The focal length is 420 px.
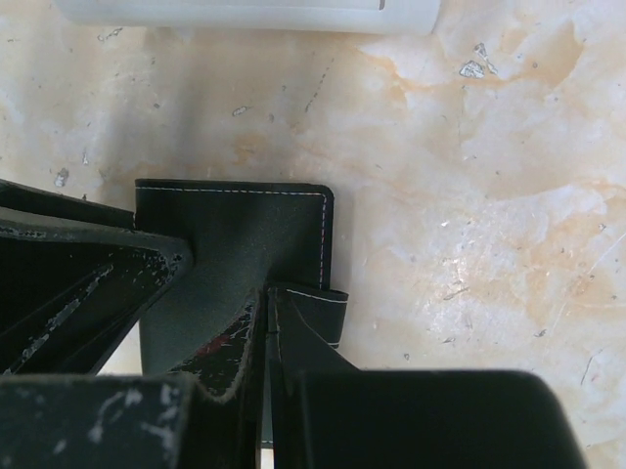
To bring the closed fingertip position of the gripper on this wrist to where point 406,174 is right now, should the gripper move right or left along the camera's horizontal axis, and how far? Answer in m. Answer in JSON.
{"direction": "right", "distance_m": 0.050}

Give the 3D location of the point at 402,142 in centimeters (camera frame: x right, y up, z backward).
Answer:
(3.3, 3.4, -16.0)

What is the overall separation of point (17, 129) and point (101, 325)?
109 mm

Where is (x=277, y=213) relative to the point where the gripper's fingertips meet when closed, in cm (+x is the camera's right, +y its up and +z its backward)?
(0.2, 2.9, -0.9)

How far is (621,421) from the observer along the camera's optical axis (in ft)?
0.550

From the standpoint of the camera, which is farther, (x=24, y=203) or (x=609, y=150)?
(x=609, y=150)

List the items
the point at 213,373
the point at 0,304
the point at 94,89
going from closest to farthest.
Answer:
1. the point at 213,373
2. the point at 0,304
3. the point at 94,89

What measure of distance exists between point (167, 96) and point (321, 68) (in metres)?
0.062

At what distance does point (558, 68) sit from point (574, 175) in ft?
0.122

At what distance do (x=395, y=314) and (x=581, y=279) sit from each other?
6.8 centimetres

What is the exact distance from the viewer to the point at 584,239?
0.520 feet

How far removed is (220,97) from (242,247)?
0.060 meters

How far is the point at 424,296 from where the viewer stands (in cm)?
16.8

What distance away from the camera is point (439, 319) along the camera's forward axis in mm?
169

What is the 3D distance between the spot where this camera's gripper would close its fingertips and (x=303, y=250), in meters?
0.022

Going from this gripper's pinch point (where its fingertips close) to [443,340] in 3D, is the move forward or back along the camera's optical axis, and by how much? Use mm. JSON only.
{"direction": "forward", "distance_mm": 22}

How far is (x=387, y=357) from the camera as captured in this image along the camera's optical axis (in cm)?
17.4

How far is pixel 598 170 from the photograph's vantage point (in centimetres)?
15.4

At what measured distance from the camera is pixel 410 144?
6.29 inches

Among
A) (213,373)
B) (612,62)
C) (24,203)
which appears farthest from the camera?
(612,62)

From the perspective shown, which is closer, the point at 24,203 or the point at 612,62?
the point at 24,203

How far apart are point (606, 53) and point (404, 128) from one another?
69 millimetres

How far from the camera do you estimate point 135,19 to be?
13.5 cm

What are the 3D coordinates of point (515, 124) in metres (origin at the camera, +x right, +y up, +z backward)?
(0.072, 0.039, -0.155)

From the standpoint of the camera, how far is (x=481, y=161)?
0.158 metres

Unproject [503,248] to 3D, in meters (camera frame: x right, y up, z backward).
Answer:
(0.070, -0.005, -0.162)
